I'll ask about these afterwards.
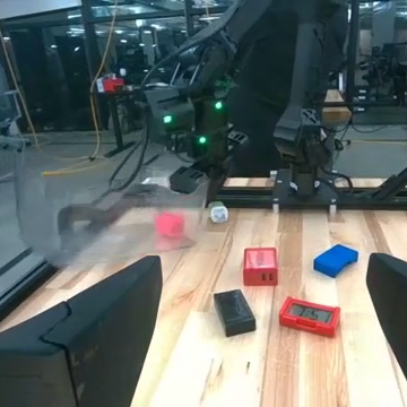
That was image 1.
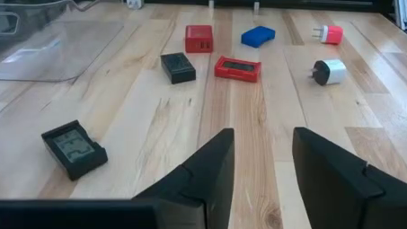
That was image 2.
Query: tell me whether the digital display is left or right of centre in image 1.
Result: right
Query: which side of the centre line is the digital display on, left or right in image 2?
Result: left
